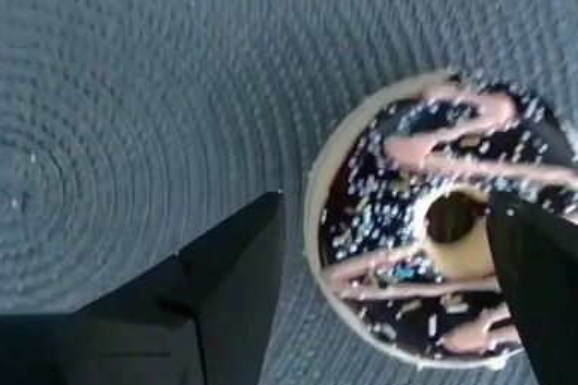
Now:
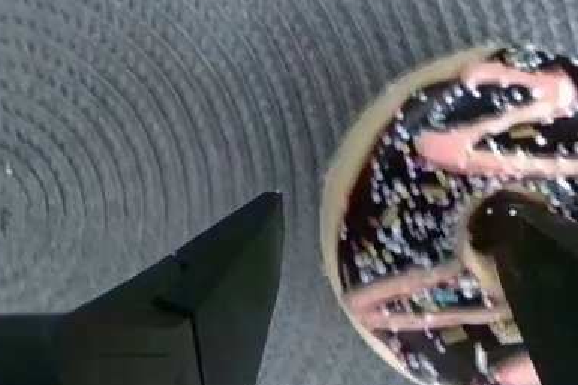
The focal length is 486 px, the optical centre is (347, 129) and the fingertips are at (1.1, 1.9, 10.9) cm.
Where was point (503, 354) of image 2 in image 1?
[452, 323]
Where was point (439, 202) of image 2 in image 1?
[401, 195]
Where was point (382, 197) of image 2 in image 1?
[356, 190]
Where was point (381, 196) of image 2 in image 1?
[355, 189]
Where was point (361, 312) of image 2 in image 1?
[334, 283]
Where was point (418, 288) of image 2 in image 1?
[382, 265]
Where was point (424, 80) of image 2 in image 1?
[394, 95]
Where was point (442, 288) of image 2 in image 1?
[401, 265]
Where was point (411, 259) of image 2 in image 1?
[377, 241]
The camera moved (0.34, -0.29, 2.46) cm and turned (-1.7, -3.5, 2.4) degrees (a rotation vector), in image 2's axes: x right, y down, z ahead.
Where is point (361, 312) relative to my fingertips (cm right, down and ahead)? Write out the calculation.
Match in image 1: (334, 283)
Lens distortion: small
Without the rotation = (334, 283) rotated by (1.7, 3.5, -2.4) degrees = (370, 267)
Disparity in y = 267 − 312 = -45 px
Pixels from centre = 267 − 129 = 138 px
Depth = (focal length × move down − pixels from centre × move ahead) / disparity = (486 × (-0.29) − 138 × 2.46) / (-45) = (-140.94 − 339.48) / (-45) = -480.42 / (-45) = 10.7 cm
Right of the camera = (x − centre x) × depth / focal length = (361 − 347) × 10.7 / 486 = 0.3 cm
Down from the camera = (y − centre y) × depth / focal length = (312 − 129) × 10.7 / 486 = 4.0 cm
From the fingertips = (right, down, depth) − fingertips = (0.3, 4.0, 10.7) − (1.1, 1.9, 10.9) = (-0.8, 2.1, -0.2) cm
Between the fingers? no
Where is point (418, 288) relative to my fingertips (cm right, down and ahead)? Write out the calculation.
Match in image 1: (382, 265)
Lens distortion: small
Without the rotation = (382, 265) rotated by (1.7, 3.5, -2.4) degrees = (417, 248)
Disparity in y = 248 − 288 = -40 px
Pixels from centre = 248 − 129 = 119 px
Depth = (focal length × move down − pixels from centre × move ahead) / disparity = (486 × (-0.29) − 119 × 2.46) / (-40) = (-140.94 − 292.74) / (-40) = -433.68 / (-40) = 10.8 cm
Right of the camera = (x − centre x) × depth / focal length = (418 − 347) × 10.8 / 486 = 1.6 cm
Down from the camera = (y − centre y) × depth / focal length = (288 − 129) × 10.8 / 486 = 3.5 cm
From the fingertips = (right, down, depth) − fingertips = (1.6, 3.5, 10.8) − (1.1, 1.9, 10.9) = (0.5, 1.6, -0.1) cm
Between the fingers? maybe
